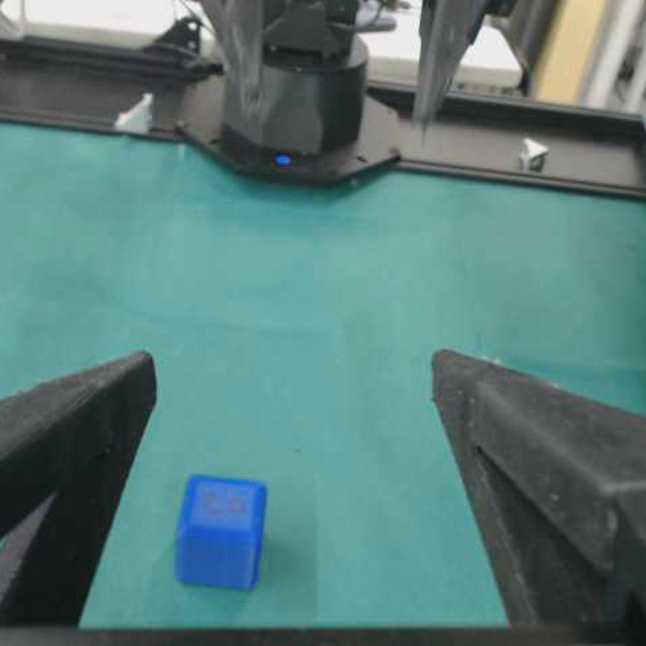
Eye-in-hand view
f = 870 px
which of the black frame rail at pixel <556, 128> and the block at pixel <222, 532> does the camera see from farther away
the black frame rail
